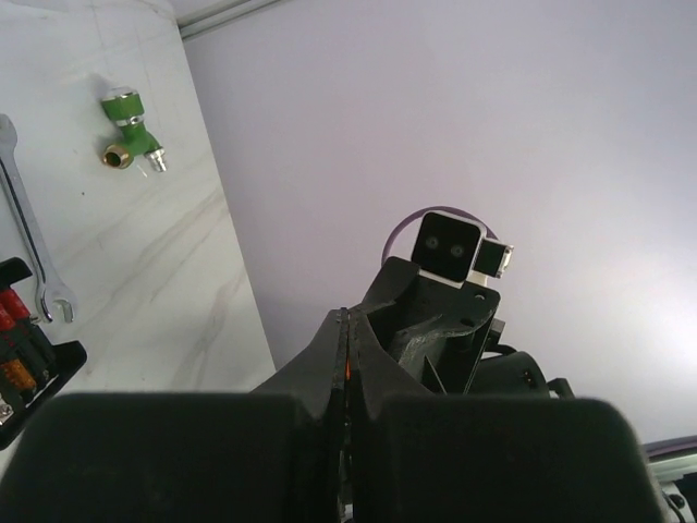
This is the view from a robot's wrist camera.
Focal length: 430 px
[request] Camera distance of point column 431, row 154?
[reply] Point column 431, row 154 sits about 745 mm away.
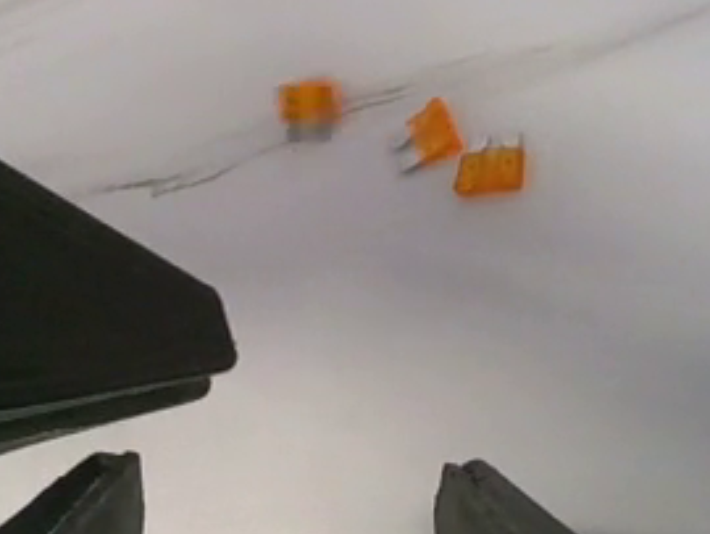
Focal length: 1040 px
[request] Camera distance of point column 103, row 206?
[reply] Point column 103, row 206 sits about 360 mm away.
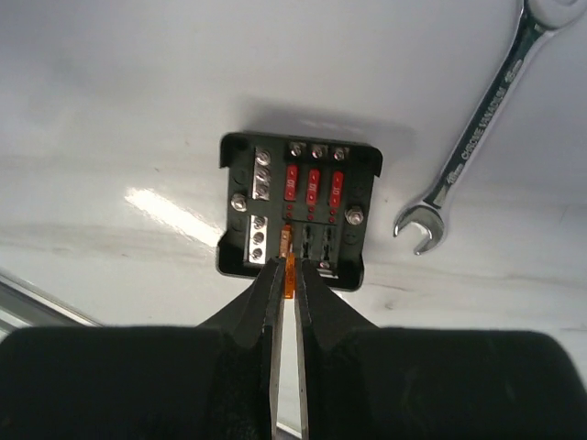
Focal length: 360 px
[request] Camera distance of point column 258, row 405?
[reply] Point column 258, row 405 sits about 62 mm away.
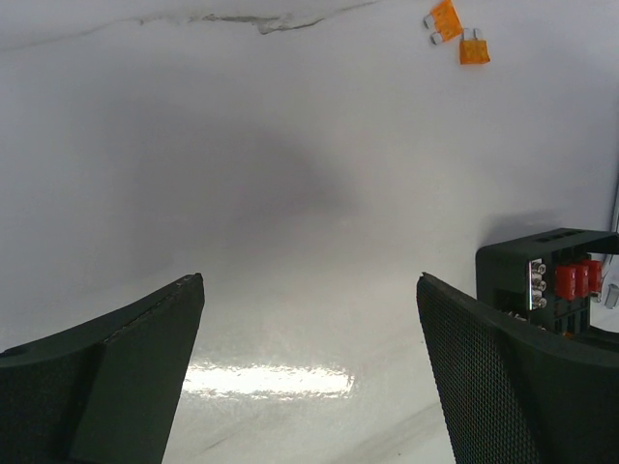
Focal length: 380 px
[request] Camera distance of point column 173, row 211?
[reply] Point column 173, row 211 sits about 161 mm away.
